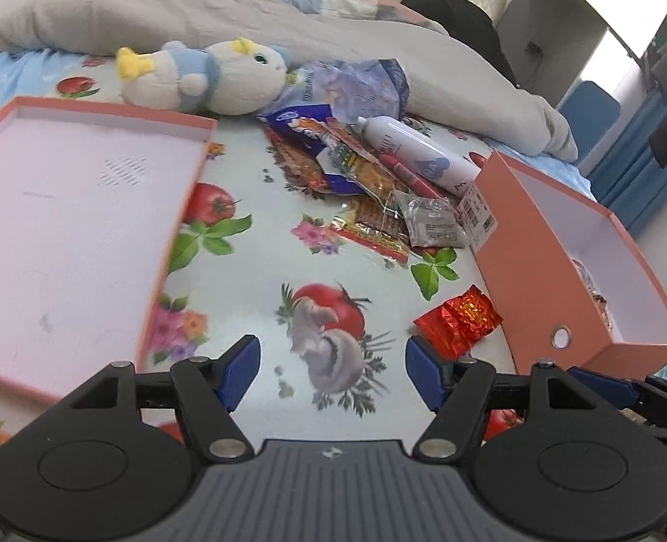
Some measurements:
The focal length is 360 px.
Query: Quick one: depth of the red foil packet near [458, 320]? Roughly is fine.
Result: It's about 347 millimetres away.
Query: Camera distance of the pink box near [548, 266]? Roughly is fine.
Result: I'd say 321 millimetres.
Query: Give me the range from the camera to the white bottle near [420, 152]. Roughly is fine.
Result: It's 504 millimetres away.
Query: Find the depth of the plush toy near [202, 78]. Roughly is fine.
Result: 370 millimetres or so.
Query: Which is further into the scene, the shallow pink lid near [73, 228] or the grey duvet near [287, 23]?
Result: The grey duvet is more distant.
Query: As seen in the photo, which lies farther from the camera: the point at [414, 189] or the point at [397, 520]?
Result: The point at [414, 189] is deeper.
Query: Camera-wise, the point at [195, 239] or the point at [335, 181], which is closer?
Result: The point at [195, 239] is closer.
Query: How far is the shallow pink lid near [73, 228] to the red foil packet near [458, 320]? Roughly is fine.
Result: I'd say 384 millimetres.
